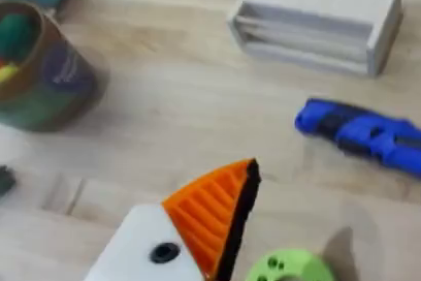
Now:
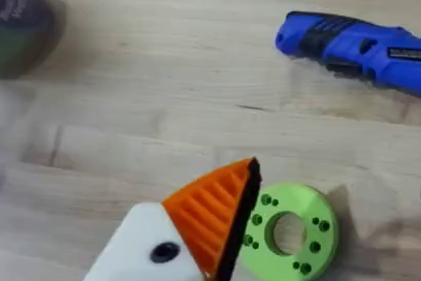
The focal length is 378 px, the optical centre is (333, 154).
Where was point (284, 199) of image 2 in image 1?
[289, 263]
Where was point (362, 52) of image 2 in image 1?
[371, 137]
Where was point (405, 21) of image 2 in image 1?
[410, 114]
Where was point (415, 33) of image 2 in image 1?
[419, 126]
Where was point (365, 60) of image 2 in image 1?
[374, 144]
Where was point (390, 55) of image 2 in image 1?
[396, 142]
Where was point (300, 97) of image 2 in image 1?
[312, 171]
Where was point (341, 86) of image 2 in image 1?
[349, 165]
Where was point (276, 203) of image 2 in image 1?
[281, 266]
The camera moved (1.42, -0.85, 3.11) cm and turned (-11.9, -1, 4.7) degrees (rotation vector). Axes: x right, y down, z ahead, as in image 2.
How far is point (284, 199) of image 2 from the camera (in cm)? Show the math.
In image 1: (289, 263)
Lens distortion: small
Corrected for the turn = (289, 263) rotated by (11.9, 1, -4.7) degrees = (303, 184)
Shift in x = 303 - 284 = 19 px
Pixels from centre = 303 - 333 = -30 px
Depth = (focal length * move right - pixels from centre * move ahead) / shift = (378 * 1.42 - (-30) * 3.11) / 19 = (536.76 - (-93.3)) / 19 = 630.06 / 19 = 33.2 cm
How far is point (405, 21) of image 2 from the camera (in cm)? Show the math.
In image 1: (410, 114)
Lens distortion: small
Corrected for the turn = (410, 114) rotated by (11.9, 1, -4.7) degrees = (414, 24)
Shift in x = 414 - 405 = 9 px, too small to triangulate
Depth by eye ≈ 36.7 cm
